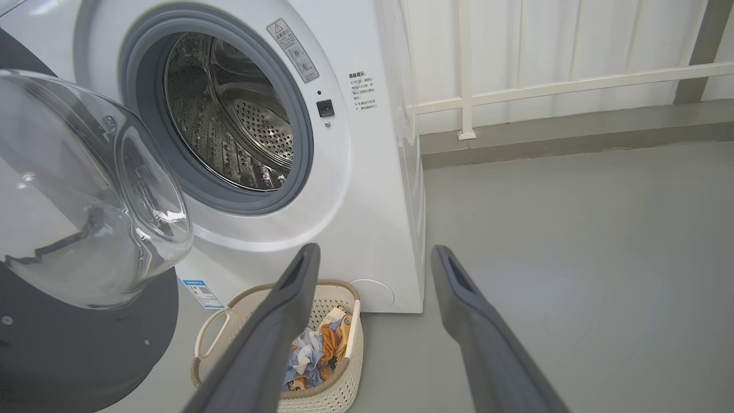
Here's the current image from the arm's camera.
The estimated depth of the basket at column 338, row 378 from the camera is 39 centimetres.
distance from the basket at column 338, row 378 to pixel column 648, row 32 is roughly 135 centimetres
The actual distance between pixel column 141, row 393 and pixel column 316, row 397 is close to 46 centimetres.
